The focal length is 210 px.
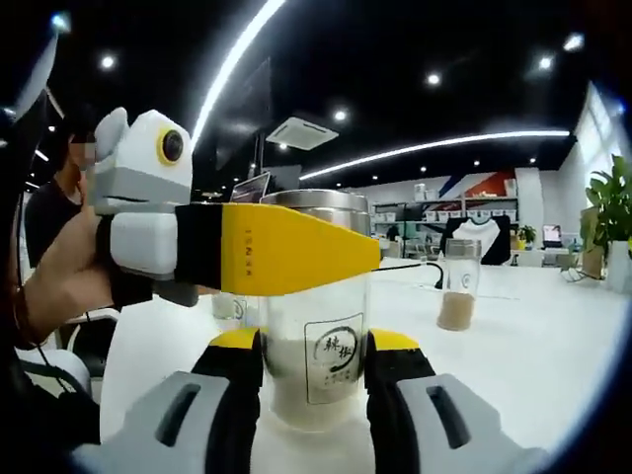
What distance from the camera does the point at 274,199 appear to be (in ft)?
0.252

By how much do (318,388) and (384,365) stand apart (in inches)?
1.31

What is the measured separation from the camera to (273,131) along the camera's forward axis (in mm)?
3054

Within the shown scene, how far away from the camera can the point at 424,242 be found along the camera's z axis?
446.8cm

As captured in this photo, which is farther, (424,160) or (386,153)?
(424,160)

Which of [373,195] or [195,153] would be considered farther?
[373,195]

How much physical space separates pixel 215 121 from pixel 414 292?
3.778m

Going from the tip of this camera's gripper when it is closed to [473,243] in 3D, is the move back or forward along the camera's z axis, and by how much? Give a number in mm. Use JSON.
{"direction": "forward", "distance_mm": 78}

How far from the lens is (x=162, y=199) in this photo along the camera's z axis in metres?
0.109

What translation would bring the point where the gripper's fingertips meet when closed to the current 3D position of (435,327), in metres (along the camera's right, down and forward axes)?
(0.158, 0.070, 0.104)

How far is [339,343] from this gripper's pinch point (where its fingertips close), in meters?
0.051

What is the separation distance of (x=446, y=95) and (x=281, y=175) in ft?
8.790

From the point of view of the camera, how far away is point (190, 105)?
233.8 cm

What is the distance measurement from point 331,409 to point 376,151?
485.1 centimetres

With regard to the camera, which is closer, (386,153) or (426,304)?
(426,304)

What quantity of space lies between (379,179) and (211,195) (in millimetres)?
5048

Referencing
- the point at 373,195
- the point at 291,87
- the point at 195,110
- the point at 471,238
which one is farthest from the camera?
the point at 373,195

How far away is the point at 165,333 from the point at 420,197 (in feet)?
18.238

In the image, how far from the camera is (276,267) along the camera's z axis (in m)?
0.055

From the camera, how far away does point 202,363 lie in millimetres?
63

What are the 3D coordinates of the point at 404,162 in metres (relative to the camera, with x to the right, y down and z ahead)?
(2.400, -1.956, 4.881)

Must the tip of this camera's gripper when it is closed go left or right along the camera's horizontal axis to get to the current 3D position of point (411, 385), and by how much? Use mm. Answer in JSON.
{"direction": "right", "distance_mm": 22}

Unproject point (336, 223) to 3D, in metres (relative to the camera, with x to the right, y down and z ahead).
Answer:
(0.008, -0.005, 0.073)

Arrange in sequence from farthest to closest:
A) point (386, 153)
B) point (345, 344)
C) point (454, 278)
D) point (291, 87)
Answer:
1. point (386, 153)
2. point (291, 87)
3. point (454, 278)
4. point (345, 344)

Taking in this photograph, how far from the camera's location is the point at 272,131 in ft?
10.060

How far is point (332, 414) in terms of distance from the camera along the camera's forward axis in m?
0.077

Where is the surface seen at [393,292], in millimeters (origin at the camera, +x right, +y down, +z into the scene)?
(177, 125, 425)
